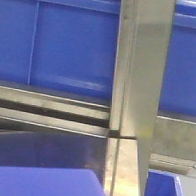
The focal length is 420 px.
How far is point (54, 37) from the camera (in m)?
0.636
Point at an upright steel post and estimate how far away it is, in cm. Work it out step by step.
Position in the image: (141, 64)
Opposite edges: (112, 92), (159, 100)
Size in the image = sqrt((159 - 112)^2 + (100 - 92)^2) = 48 px
Physical size ≈ 6.6 cm
Distance from the camera = focal length * physical size / size in the image = 420 * 6.6 / 48 = 57.8 cm
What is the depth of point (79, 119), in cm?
65.6
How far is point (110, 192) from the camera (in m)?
0.510
